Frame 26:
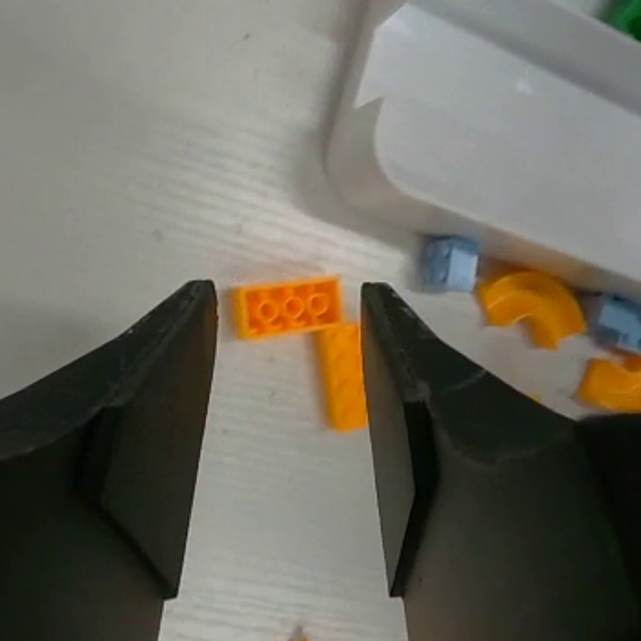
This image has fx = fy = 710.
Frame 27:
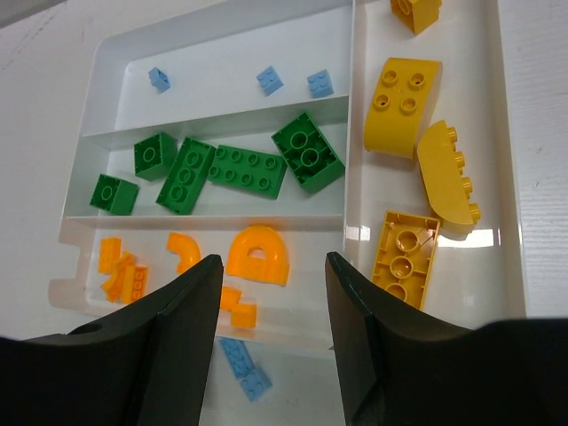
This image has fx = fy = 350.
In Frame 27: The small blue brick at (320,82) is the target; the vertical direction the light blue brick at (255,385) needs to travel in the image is up.
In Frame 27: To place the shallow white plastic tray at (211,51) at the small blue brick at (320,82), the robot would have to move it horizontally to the right in the image.
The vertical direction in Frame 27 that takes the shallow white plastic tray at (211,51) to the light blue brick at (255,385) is down.
